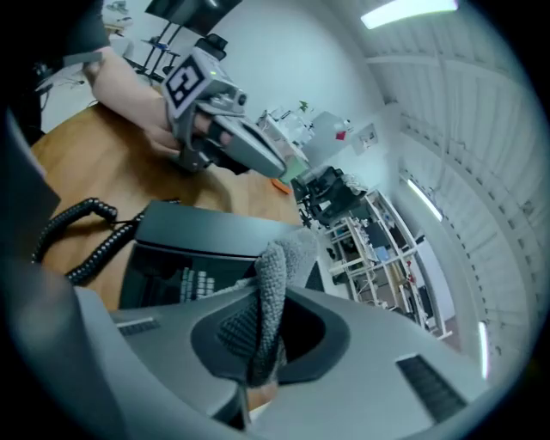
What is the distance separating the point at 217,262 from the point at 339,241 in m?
3.769

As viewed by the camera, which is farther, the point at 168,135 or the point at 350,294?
the point at 350,294

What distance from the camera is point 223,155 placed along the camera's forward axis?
0.190 m

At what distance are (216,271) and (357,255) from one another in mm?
3887

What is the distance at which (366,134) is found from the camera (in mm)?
2055

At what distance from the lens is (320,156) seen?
211.4cm

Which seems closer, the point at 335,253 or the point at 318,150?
the point at 318,150

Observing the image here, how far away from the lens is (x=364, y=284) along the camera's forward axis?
103.77 inches

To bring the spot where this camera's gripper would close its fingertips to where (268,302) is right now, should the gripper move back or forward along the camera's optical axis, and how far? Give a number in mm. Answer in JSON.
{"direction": "back", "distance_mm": 26}

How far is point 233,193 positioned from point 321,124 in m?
2.381

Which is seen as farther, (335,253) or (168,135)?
(335,253)

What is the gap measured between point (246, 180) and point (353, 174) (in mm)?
1701

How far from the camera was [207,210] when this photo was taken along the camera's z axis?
0.130 meters

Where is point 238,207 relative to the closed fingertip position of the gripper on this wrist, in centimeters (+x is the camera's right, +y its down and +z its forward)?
(-6.5, -7.7, 14.8)

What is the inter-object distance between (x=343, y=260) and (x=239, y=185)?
9.875 ft

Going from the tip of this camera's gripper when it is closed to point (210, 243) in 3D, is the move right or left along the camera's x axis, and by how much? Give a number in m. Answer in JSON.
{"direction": "left", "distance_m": 0.053}

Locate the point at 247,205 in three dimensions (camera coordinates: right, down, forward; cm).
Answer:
(-5.8, -3.0, 27.9)

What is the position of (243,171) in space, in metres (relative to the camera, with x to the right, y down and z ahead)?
(-0.054, -0.085, 0.218)

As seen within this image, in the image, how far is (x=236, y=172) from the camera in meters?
0.222

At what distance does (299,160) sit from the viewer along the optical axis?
16.40 inches

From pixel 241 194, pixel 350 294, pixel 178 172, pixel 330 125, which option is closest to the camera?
pixel 178 172

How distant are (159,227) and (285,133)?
1.647m

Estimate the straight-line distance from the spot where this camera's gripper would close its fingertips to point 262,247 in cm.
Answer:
4.0

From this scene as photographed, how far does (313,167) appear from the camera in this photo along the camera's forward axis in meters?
2.283

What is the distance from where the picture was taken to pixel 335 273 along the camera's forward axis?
7.767 feet

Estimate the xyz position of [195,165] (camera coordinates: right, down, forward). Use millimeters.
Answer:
(-124, -85, 177)

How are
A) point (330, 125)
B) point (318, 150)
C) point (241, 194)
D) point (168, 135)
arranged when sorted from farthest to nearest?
point (318, 150) > point (330, 125) > point (241, 194) > point (168, 135)
